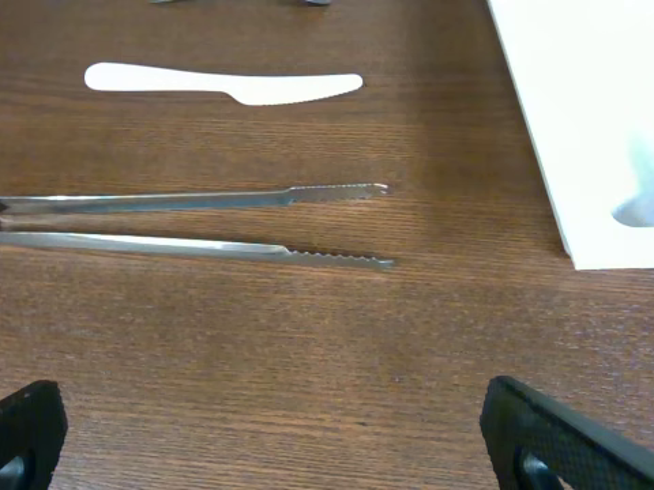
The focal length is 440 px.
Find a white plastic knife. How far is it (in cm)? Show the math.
Pixel: (221, 85)
Edges: (85, 79), (350, 92)
Apparent size = sqrt((350 - 85)^2 + (92 - 79)^2) = 265 px
Real size ≈ 17.2 cm
Distance = focal length * real size / apparent size = 440 * 17.2 / 265 = 28.6 cm
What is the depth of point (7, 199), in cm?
24.8
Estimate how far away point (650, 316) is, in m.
0.185
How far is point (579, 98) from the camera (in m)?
0.236
